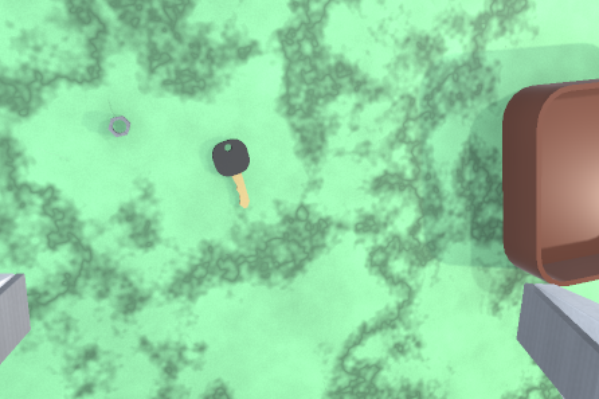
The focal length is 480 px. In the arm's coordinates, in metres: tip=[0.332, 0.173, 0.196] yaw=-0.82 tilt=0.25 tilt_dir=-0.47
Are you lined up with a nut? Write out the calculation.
Nut: at (114, 132)
Spot straight below the gripper: (206, 176)
Offset right in the picture: about -0.047 m
Offset up in the picture: about 0.025 m
Picture right, in the arm's axes = (cos(yaw), sin(yaw)) = (cos(-0.82), sin(-0.82)) = (0.682, -0.731)
Picture up, in the arm's axes = (-sin(yaw), cos(yaw)) = (0.731, 0.682)
Move = offset right * picture right + offset up * picture up = -0.047 * (0.682, -0.731) + 0.025 * (0.731, 0.682) = (-0.014, 0.051) m
New position = tip + move = (0.332, 0.173) + (-0.014, 0.051) = (0.318, 0.224) m
Distance to move = sqrt((-0.014)^2 + 0.051^2) = 0.053 m
Lined up (within 0.02 m)? 0.053 >= 0.02, so no
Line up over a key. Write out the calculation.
Key: at (233, 165)
Spot straight below the gripper: (206, 176)
Offset right in the picture: about 0.014 m
Offset up in the picture: about 0.006 m
Picture right, in the arm's axes = (cos(yaw), sin(yaw)) = (cos(-0.82), sin(-0.82)) = (0.682, -0.731)
Picture up, in the arm's axes = (-sin(yaw), cos(yaw)) = (0.731, 0.682)
Move = offset right * picture right + offset up * picture up = 0.014 * (0.682, -0.731) + 0.006 * (0.731, 0.682) = (0.014, -0.006) m
New position = tip + move = (0.332, 0.173) + (0.014, -0.006) = (0.346, 0.167) m
Distance to move = sqrt(0.014^2 + (-0.006)^2) = 0.015 m
Lined up before moving (within 0.02 m)? 0.015 < 0.02, so yes
